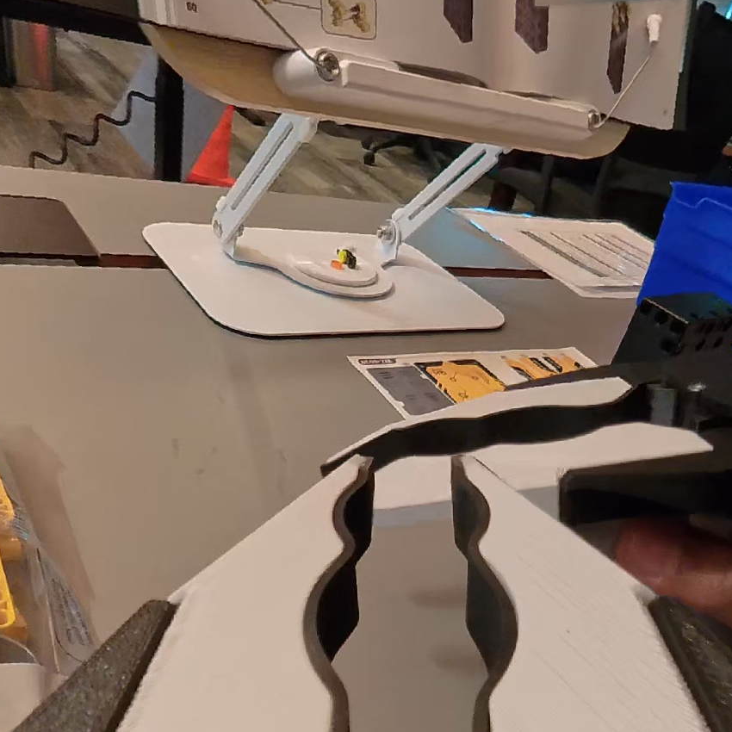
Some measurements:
As seen in the photo, which lies farther from the camera: point (412, 117) or the grey table at (147, 406)?
point (412, 117)
Say the depth of point (46, 358). (Unit: centimetres) Just the number.
35.1
which of point (133, 686) and point (412, 147) does the camera see from farther away
point (412, 147)
Give me the depth of point (523, 245). (Unit: centimetres) Just the number.
73.2
Order point (258, 235) and point (334, 617) by distance to the camera: which is closest?
point (334, 617)
